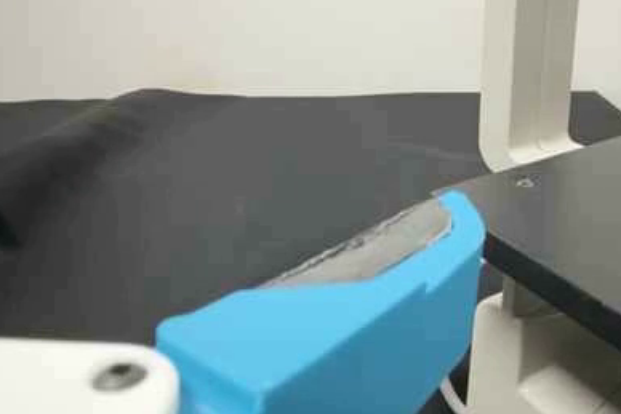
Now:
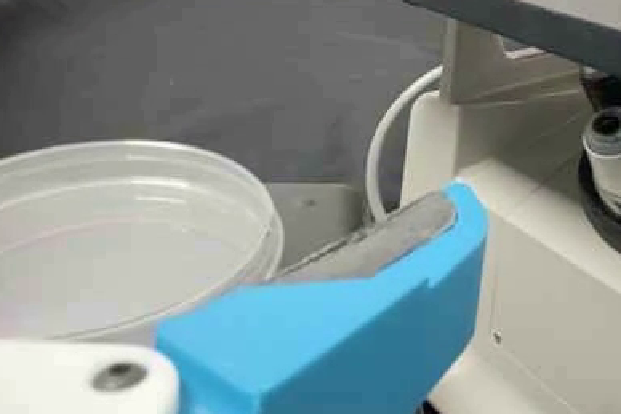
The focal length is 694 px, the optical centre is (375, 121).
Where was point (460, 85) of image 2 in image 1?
[521, 302]
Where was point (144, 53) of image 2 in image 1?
[214, 180]
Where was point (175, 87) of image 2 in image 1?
[243, 218]
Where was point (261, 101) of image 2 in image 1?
[325, 232]
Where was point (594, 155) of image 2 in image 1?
out of view
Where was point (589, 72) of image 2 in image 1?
out of view
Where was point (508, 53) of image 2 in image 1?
hidden
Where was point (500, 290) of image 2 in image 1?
out of view
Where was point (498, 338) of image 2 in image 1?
out of view
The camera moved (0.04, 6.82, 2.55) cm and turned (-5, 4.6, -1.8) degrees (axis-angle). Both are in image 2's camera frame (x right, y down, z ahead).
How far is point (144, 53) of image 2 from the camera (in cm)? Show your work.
In image 1: (214, 180)
Lens distortion: small
Corrected for the turn = (214, 180) rotated by (5, -4.6, 1.8) degrees = (154, 114)
Parallax in y = 114 - 53 = 61 px
Pixels from centre = 114 - 121 = -7 px
Depth = (focal length * move down - pixels from centre * move ahead) / parallax = (694 * 6.82 - (-7) * 2.55) / 61 = (4733.08 - (-17.85)) / 61 = 4750.93 / 61 = 77.9 cm
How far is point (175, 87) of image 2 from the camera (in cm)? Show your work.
In image 1: (243, 218)
Lens distortion: small
Corrected for the turn = (243, 218) rotated by (5, -4.6, 1.8) degrees = (183, 153)
Parallax in y = 153 - 87 = 66 px
Pixels from centre = 153 - 121 = 32 px
Depth = (focal length * move down - pixels from centre * move ahead) / parallax = (694 * 6.82 - 32 * 2.55) / 66 = (4733.08 - 81.6) / 66 = 4651.48 / 66 = 70.5 cm
